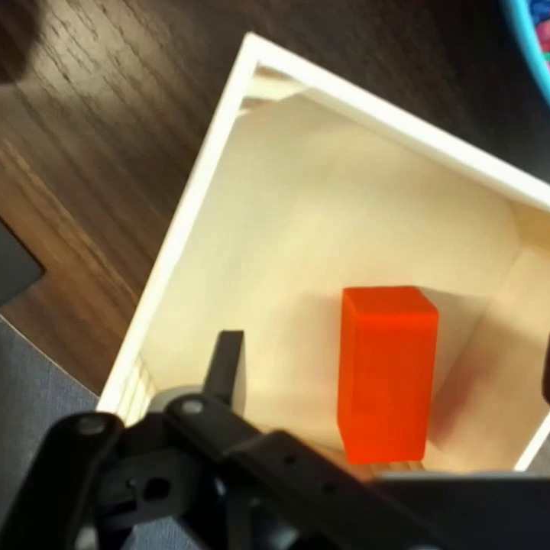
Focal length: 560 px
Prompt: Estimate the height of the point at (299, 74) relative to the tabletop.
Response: 6.1 centimetres

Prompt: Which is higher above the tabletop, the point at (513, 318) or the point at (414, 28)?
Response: The point at (513, 318)

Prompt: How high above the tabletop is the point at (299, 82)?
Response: 6.1 centimetres

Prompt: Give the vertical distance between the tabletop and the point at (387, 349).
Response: 3.2 centimetres

